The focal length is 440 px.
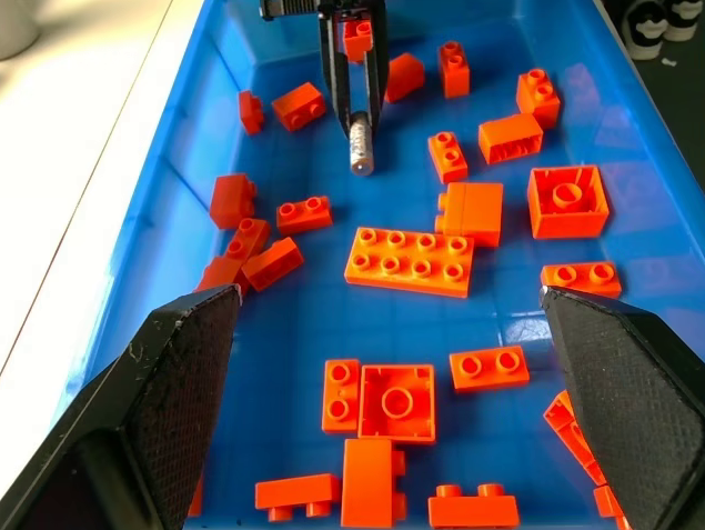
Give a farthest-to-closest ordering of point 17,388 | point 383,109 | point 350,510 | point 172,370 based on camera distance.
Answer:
point 383,109 > point 17,388 > point 350,510 > point 172,370

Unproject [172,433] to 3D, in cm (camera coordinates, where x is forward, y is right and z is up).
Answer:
(6.5, -2.7, -2.5)

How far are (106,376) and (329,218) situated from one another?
176 millimetres

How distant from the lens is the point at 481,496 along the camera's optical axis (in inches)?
5.84

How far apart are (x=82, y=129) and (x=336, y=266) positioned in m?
0.255

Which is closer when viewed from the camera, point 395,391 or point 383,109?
point 395,391

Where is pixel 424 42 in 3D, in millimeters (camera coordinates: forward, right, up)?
(304, 50, 155)

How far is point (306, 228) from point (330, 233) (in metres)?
0.014

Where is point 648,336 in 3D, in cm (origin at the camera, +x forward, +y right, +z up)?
(6.7, 4.6, -1.1)

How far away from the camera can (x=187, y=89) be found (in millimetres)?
239

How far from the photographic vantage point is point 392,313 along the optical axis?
7.91 inches

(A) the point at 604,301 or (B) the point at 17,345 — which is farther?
(B) the point at 17,345

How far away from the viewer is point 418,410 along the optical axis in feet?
0.559

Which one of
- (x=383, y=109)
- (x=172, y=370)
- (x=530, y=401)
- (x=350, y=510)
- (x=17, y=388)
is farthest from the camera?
(x=383, y=109)

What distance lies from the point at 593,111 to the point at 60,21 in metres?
0.512

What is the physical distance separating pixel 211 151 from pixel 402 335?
14.9 cm

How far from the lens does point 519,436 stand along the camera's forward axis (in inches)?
6.51

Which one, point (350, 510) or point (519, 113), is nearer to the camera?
point (350, 510)

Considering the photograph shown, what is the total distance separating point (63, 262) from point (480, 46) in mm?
300

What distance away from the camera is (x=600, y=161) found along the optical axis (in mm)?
200

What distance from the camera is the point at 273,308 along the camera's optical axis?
0.701 feet

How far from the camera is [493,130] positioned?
9.14 inches

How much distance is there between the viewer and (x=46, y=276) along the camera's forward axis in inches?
10.21
